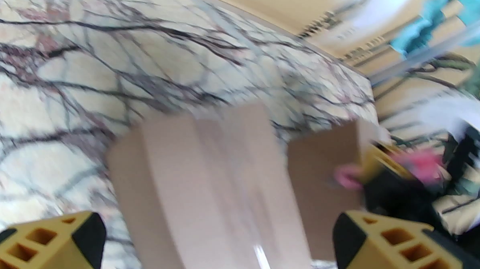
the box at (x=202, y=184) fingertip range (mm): 104
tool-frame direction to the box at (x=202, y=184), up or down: down
